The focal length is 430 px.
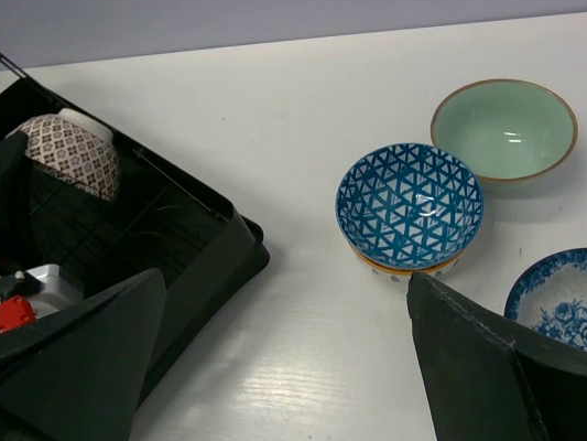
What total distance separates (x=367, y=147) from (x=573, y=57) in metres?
0.252

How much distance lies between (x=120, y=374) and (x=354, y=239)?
0.854 feet

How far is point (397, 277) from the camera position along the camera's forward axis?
357 mm

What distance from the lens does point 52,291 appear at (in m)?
0.291

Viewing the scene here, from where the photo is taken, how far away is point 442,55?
0.532 metres

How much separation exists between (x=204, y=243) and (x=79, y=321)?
341 mm

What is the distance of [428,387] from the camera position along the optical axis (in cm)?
12.2

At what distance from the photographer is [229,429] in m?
0.365

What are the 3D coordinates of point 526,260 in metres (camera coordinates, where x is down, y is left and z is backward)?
(0.035, -0.205, -0.376)

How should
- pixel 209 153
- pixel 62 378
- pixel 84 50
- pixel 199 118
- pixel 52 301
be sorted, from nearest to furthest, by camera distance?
pixel 62 378
pixel 52 301
pixel 209 153
pixel 199 118
pixel 84 50

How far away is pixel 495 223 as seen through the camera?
402mm

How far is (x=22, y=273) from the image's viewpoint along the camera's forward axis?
28.6 centimetres

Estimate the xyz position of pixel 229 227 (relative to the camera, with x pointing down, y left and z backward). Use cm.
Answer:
(0.6, 5.0, -34.4)

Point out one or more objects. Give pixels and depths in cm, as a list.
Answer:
- blue-and-white triangle-patterned ceramic bowl (409, 203): 40.2 cm

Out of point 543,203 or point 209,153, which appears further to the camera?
point 209,153

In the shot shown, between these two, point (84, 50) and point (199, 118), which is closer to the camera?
point (199, 118)

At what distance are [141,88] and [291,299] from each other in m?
0.421

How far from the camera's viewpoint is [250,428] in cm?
36.1
